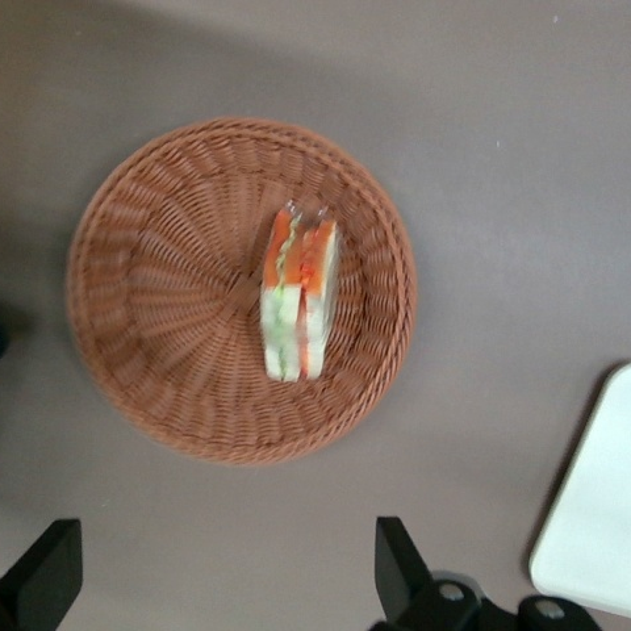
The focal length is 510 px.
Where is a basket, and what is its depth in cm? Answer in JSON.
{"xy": [170, 242], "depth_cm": 45.1}
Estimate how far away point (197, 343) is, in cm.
47.2
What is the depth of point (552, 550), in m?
0.534
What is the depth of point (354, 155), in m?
0.456
